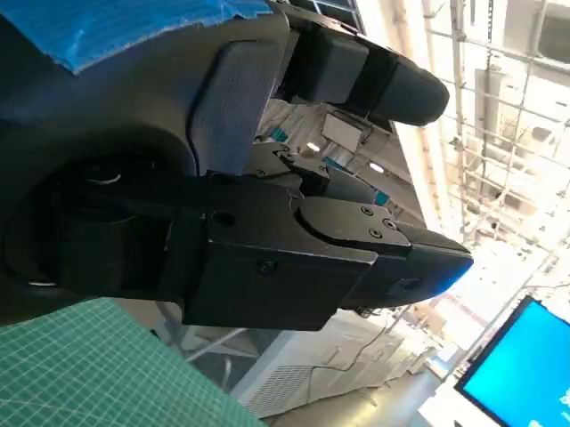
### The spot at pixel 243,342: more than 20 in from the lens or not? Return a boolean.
True

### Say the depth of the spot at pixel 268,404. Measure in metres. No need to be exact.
About 1.63 m

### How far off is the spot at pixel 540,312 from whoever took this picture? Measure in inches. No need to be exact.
About 38 in

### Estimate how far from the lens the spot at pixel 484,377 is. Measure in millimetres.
About 927 mm

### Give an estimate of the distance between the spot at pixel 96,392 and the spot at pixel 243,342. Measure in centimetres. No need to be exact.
About 121 cm

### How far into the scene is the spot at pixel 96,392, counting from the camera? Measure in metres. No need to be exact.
About 0.31 m

